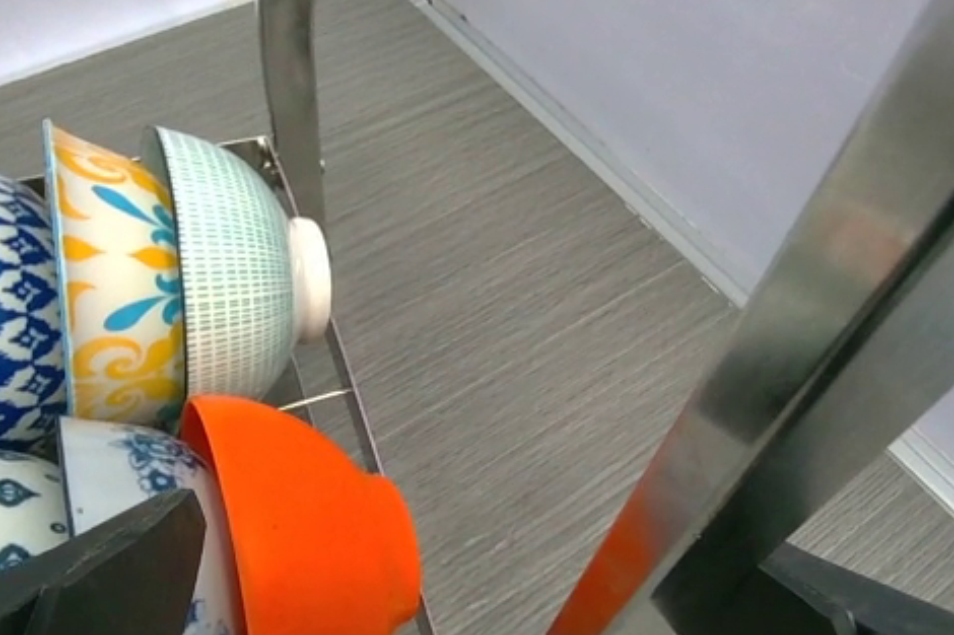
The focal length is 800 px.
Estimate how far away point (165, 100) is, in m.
0.472
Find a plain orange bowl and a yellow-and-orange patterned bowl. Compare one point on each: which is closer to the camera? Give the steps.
Plain orange bowl: at (323, 536), depth ~ 20.7 cm
Yellow-and-orange patterned bowl: at (112, 212), depth ~ 24.6 cm
Depths: 20.7 < 24.6
Closer to the camera: plain orange bowl
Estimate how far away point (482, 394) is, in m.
0.379
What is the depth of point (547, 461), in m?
0.363
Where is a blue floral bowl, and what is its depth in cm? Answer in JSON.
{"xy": [116, 465], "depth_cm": 19.8}
